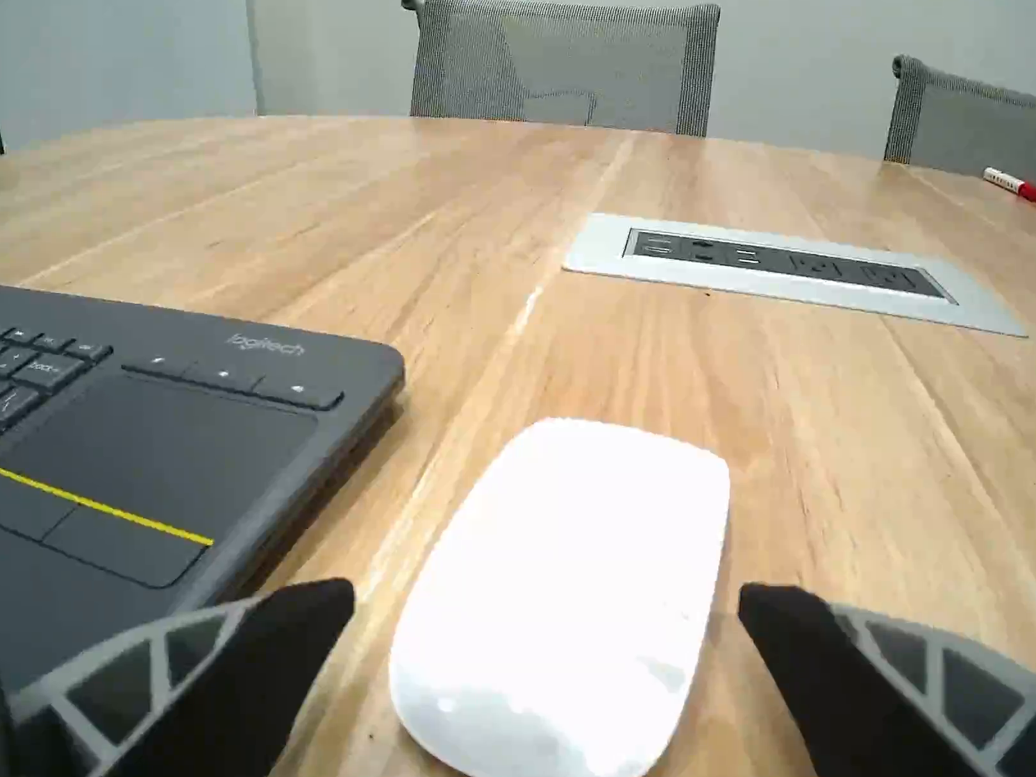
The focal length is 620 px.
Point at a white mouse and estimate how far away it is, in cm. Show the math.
Pixel: (550, 629)
Edges: (426, 562), (699, 649)
Apparent size = √((699 − 426)² + (649 − 562)²) = 287 px
True size ≈ 5.7 cm
Distance = focal length × true size / apparent size = 620 × 5.7 / 287 = 12.3 cm
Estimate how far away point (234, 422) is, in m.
0.163
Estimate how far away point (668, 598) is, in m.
0.124
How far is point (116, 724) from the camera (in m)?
0.065
